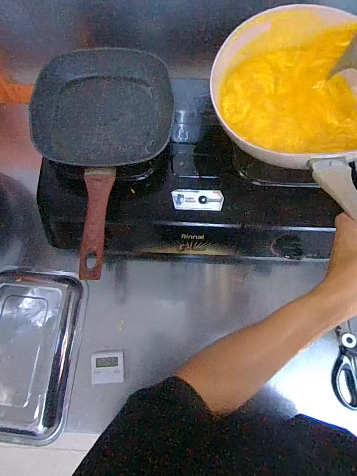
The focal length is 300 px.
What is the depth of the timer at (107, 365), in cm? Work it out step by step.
Endpoints: (107, 351), (107, 384)
True span ≈ 5.9 cm
Span in pixels = 384 − 351 = 33 px
Distance = focal length × true span ÷ span in pixels = 300 × 5.9 ÷ 33 = 53.6 cm
